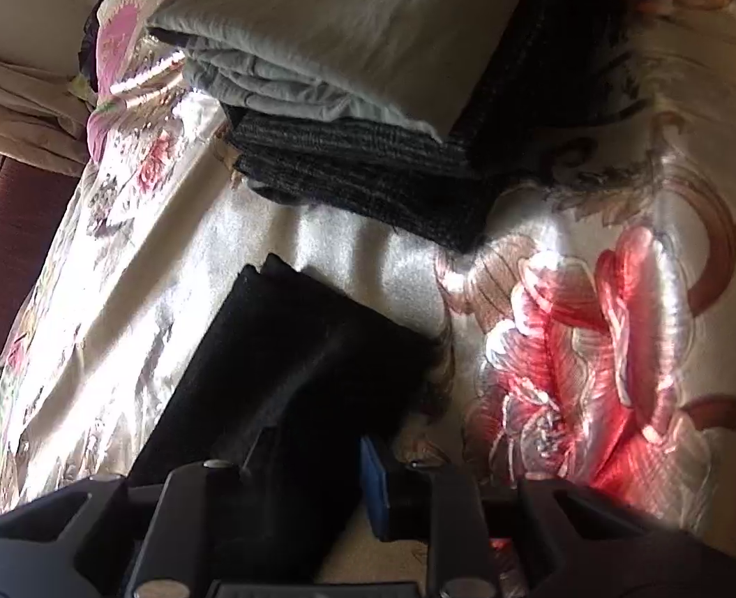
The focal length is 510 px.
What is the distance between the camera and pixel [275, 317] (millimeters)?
174 millimeters
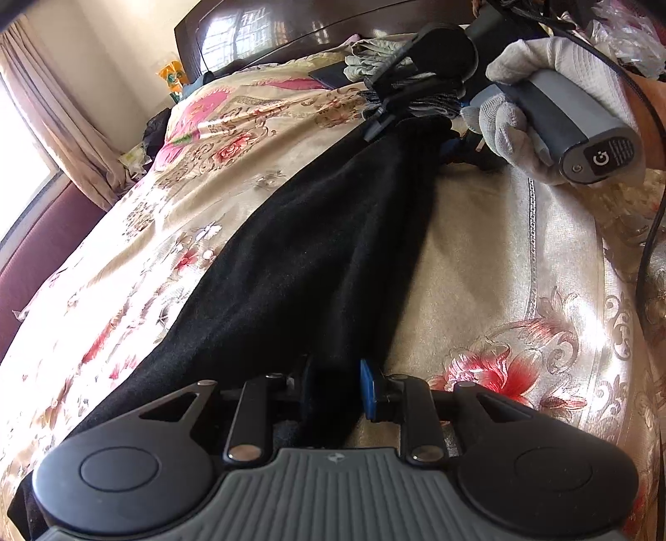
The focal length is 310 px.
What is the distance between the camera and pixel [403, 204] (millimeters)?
207 millimeters
